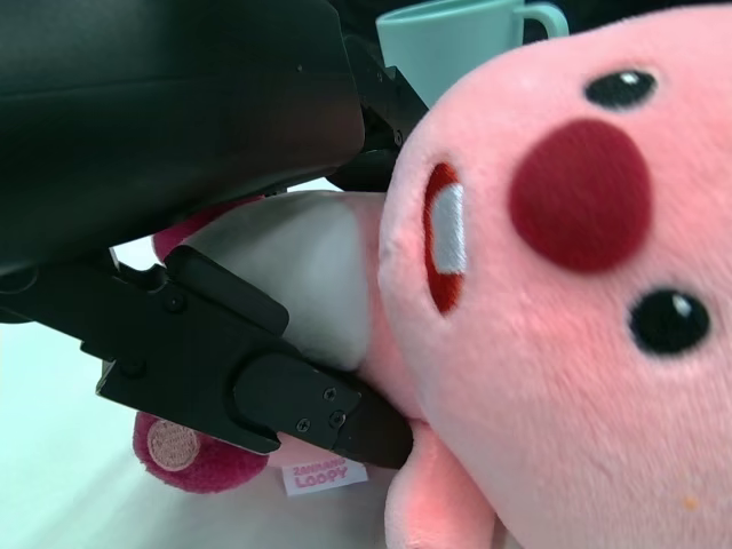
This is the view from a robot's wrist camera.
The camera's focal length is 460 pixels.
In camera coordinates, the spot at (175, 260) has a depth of 3.1 in.
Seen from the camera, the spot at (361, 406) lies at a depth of 3.9 in.
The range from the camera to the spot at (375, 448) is 4.0 in.
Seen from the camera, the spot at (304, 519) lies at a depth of 4.7 in.
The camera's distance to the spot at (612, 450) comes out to 2.2 in.
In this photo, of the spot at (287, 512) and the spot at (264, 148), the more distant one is the spot at (287, 512).
